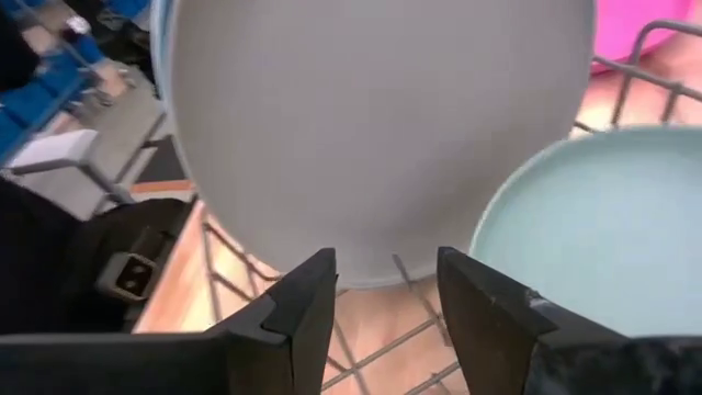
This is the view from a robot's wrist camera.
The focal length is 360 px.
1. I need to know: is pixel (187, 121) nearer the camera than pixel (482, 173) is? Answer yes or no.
Yes.
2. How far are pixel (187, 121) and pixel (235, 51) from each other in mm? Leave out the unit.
42
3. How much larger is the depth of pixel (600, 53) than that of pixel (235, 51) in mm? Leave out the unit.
197
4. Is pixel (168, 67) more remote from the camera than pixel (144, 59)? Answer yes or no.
No.
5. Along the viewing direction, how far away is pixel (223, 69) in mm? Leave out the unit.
168
